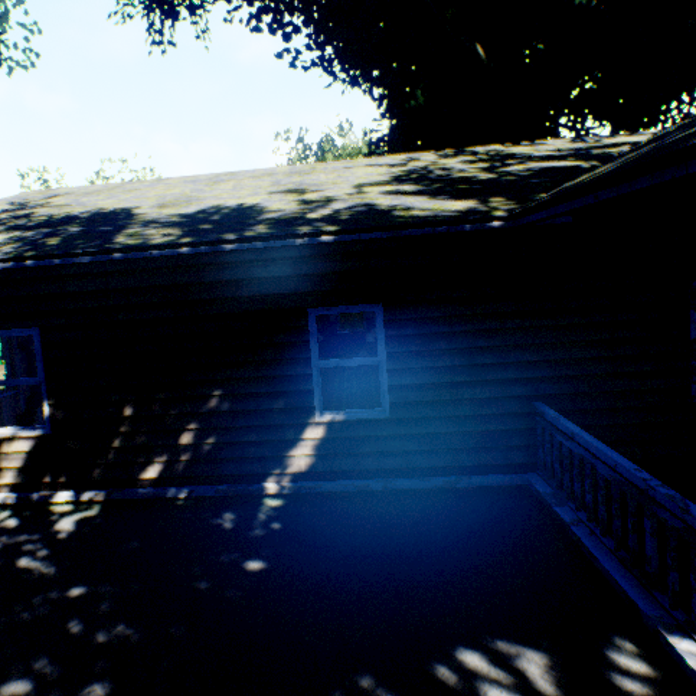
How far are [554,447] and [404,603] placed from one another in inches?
109

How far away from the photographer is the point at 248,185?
8658 mm

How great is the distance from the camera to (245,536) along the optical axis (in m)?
5.79

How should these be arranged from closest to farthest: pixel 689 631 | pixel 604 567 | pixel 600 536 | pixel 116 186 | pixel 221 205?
pixel 689 631
pixel 604 567
pixel 600 536
pixel 221 205
pixel 116 186

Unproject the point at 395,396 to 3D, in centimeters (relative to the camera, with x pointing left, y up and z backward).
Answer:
(-64, -66, -658)

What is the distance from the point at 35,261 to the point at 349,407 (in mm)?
7096

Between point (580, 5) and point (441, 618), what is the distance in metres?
16.9

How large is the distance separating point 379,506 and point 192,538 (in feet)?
7.96

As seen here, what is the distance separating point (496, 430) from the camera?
664 cm

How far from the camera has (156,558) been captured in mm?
5418

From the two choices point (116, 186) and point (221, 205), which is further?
point (116, 186)

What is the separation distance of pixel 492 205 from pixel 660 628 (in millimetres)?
4125

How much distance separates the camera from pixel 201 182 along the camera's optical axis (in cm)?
974

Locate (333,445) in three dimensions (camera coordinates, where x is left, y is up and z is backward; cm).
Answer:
(23, -136, -670)

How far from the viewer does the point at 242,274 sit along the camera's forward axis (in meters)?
6.31

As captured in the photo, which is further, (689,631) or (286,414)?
(286,414)

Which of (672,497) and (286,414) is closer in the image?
(672,497)

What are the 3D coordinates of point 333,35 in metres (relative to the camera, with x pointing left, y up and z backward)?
(0.55, 11.67, -16.22)

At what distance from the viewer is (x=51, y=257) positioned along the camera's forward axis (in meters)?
5.03

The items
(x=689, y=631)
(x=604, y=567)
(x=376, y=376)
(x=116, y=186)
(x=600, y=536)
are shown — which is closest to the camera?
(x=689, y=631)

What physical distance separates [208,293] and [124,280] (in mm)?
1238

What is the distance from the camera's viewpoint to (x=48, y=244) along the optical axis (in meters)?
5.42

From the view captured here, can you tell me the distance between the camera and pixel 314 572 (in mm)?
5070
